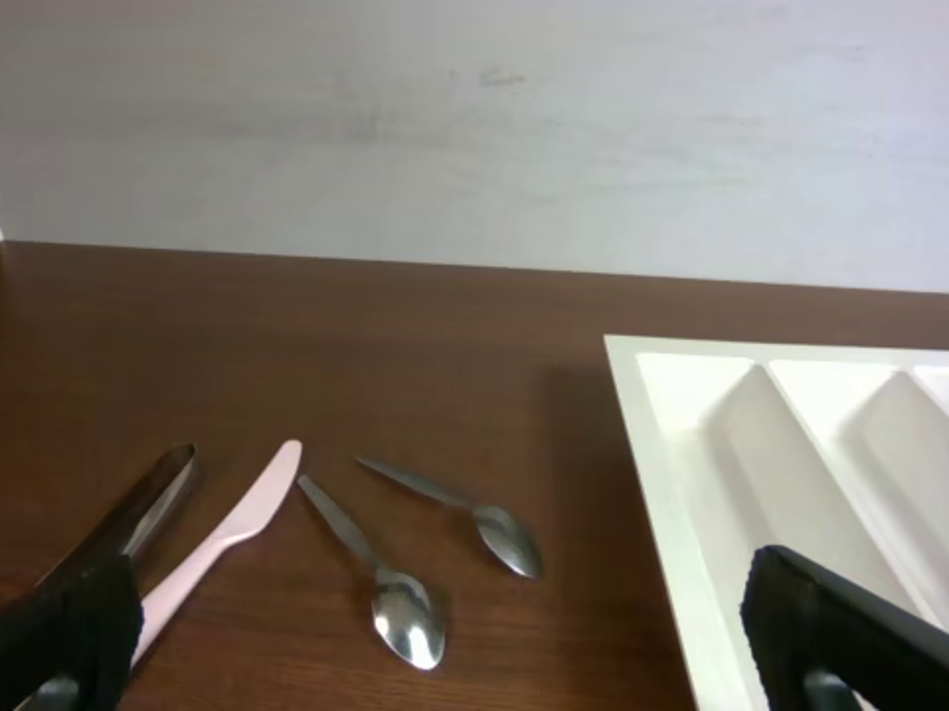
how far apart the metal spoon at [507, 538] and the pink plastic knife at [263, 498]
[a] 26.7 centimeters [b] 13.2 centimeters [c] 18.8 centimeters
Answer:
b
